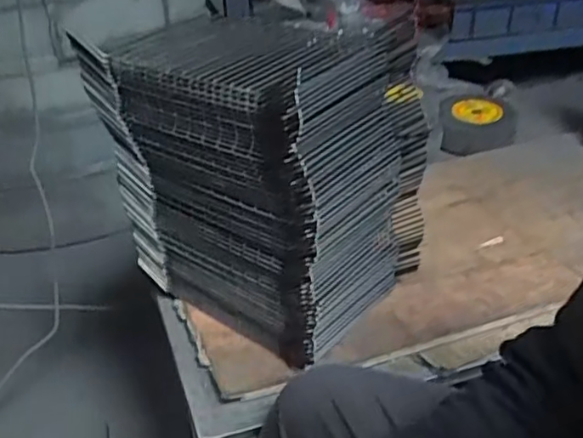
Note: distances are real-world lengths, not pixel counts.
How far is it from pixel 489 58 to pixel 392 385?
209.6cm

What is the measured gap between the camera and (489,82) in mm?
2408

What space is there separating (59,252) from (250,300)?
112.8 cm

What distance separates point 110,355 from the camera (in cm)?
122.1

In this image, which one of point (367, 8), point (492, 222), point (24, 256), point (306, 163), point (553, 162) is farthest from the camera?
point (367, 8)

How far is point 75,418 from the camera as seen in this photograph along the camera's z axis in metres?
1.166

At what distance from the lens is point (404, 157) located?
75.8 cm

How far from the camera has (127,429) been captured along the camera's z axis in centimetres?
117.5

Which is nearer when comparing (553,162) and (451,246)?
(451,246)

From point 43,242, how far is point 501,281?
4.049ft

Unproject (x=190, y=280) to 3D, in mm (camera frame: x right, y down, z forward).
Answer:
(-124, 75, 770)

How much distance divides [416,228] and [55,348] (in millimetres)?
763

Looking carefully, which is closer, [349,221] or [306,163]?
[306,163]

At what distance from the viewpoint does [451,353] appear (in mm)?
745

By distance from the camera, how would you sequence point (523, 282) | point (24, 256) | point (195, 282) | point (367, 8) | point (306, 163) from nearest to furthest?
point (306, 163)
point (195, 282)
point (523, 282)
point (24, 256)
point (367, 8)

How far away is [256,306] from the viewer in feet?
2.322

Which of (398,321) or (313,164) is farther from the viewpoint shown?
(398,321)

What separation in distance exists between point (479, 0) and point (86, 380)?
6.619 feet

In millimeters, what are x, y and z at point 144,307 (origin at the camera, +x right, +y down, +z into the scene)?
(-295, 177, 1248)

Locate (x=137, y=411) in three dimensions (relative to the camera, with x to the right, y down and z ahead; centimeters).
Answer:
(-29.9, 37.2, 119.8)

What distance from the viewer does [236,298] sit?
2.377 ft

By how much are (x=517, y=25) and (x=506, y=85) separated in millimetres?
297

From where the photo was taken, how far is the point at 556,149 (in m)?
1.185
